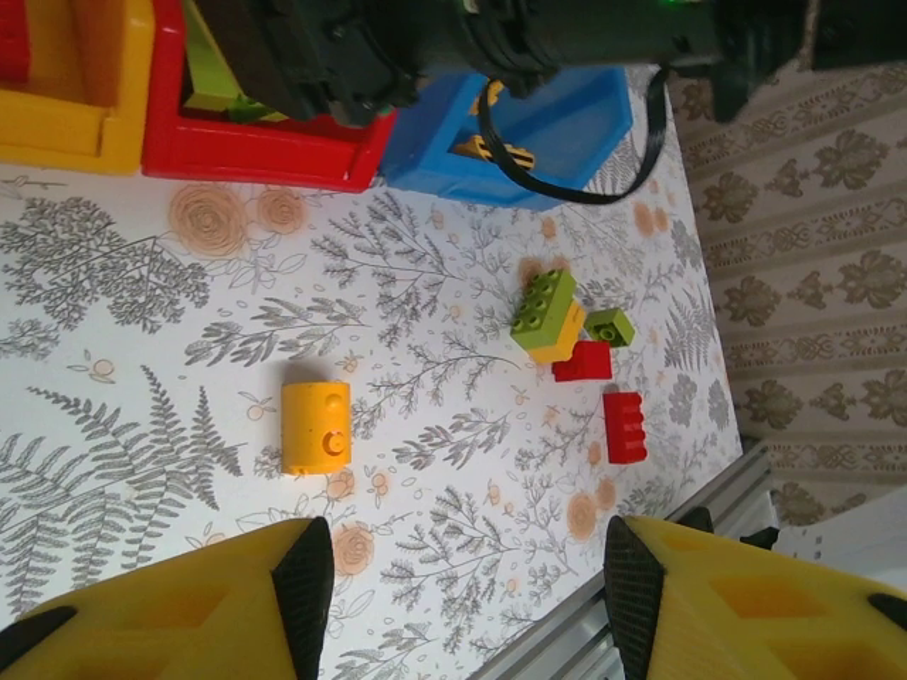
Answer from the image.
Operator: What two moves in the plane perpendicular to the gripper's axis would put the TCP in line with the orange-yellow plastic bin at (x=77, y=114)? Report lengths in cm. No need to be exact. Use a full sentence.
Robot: To center the orange-yellow plastic bin at (x=77, y=114) on the tool axis, the gripper moves 15 centimeters to the left and 6 centimeters up.
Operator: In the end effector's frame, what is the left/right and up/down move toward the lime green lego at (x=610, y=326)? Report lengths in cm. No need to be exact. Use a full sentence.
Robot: In the gripper frame, pointing the fingers straight at the lime green lego at (x=610, y=326) calls for a shift of 13 centimeters to the right and 13 centimeters down.
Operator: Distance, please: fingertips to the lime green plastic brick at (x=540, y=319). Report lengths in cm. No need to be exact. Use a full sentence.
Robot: The gap between the jaw tips and the lime green plastic brick at (x=540, y=319) is about 33 centimeters.
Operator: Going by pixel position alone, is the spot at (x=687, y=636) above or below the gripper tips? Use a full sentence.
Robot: The spot at (x=687, y=636) appears below the gripper tips in the image.
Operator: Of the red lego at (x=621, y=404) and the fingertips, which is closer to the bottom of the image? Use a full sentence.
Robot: The fingertips are closer to the bottom edge than the red lego at (x=621, y=404).
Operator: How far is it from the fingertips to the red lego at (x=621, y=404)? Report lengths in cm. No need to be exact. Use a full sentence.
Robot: The straight-line distance between the gripper tips and the red lego at (x=621, y=404) is 43 centimeters.
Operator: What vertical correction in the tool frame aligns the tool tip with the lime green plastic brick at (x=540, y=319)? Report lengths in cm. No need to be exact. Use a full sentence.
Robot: The up/down move of the end effector in its own frame that lines it up with the lime green plastic brick at (x=540, y=319) is 10 centimeters down.
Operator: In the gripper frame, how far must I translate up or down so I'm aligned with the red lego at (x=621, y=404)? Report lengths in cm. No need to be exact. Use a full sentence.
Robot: In the gripper's own frame, the vertical correction needed to align with the red lego at (x=621, y=404) is 20 centimeters down.
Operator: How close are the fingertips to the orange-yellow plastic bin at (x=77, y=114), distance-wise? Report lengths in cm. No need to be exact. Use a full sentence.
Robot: The orange-yellow plastic bin sits 23 centimeters from the gripper's fingertips.
